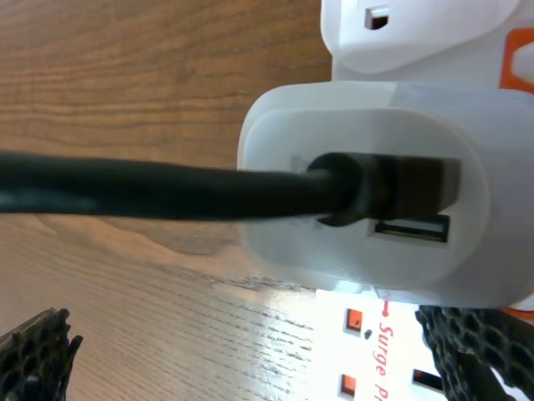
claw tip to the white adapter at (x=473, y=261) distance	2.3 in
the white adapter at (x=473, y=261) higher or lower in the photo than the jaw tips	higher
